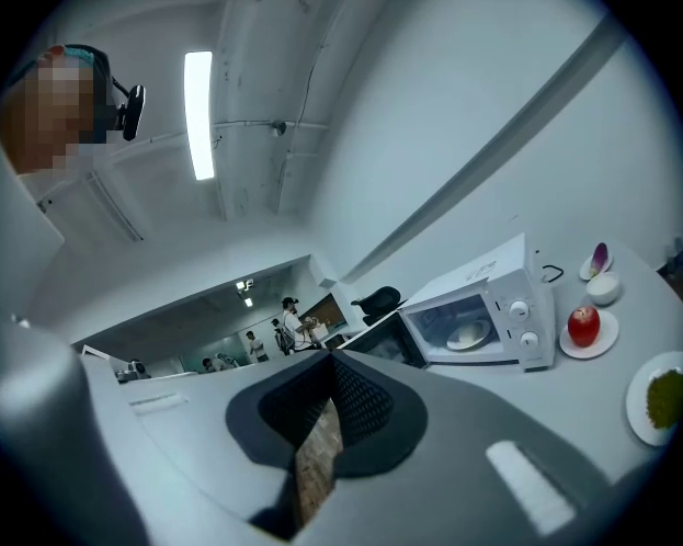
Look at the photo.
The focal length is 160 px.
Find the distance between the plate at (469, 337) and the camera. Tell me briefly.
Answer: Estimated at 0.44 m.
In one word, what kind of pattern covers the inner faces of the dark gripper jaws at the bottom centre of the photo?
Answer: Grid
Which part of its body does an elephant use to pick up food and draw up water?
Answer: Its trunk.
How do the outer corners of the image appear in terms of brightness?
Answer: They are dark or black.
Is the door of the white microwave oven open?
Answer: Yes, it is open.
